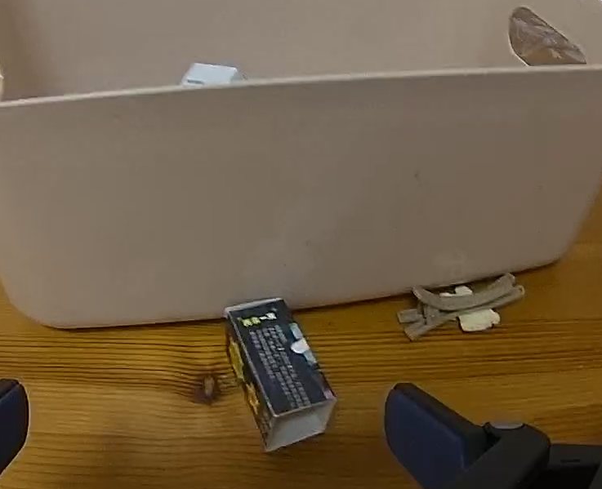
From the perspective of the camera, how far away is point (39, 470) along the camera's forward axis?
0.660 ft

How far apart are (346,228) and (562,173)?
9.4 centimetres

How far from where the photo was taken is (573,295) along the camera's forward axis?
285 millimetres

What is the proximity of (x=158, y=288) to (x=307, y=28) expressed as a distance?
21.9cm

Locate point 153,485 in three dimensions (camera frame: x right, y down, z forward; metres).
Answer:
(-0.051, 0.087, 0.203)

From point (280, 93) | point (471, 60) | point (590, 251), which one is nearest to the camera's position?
point (280, 93)

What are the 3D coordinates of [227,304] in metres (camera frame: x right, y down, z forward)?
(-0.029, 0.024, 0.242)

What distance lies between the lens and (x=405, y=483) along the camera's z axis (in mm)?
210

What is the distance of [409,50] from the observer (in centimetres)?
39.3

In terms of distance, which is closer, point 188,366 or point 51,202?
point 51,202

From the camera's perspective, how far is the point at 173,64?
0.364 m

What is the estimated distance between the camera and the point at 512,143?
0.691 feet

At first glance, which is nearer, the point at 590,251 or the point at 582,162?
the point at 582,162

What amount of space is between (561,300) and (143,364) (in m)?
0.199

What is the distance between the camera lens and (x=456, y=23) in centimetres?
37.5

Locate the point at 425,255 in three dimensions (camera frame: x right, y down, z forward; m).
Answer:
(0.051, 0.004, 0.246)

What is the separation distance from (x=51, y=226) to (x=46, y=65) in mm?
184

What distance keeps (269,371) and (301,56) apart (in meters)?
0.235

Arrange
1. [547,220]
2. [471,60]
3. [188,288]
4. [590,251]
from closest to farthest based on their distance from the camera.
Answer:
[188,288]
[547,220]
[590,251]
[471,60]

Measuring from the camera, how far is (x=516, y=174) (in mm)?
224

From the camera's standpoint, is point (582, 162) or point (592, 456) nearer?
point (592, 456)

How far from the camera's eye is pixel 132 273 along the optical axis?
21.8 centimetres

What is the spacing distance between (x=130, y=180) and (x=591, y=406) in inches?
8.20
